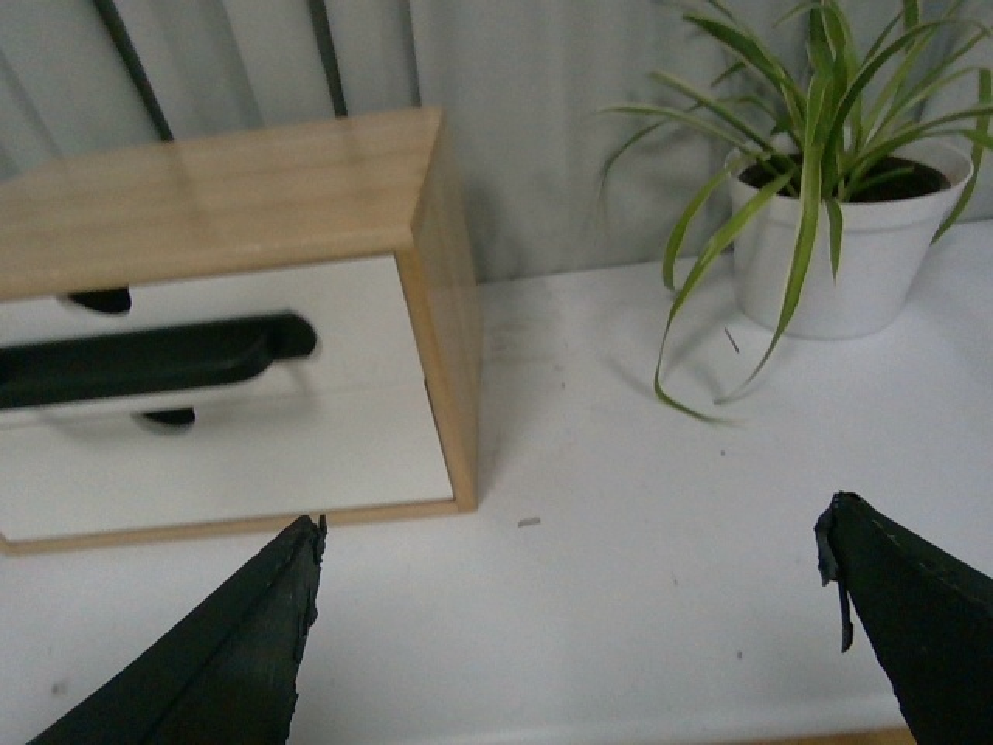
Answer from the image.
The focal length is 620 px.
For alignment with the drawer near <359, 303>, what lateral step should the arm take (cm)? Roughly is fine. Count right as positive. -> -8
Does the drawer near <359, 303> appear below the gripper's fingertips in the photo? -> no
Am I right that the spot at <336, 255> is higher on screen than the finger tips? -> yes
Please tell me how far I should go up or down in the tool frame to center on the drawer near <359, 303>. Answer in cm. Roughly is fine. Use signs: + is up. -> -6
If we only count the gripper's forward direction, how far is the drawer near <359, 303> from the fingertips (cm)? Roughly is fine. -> 22
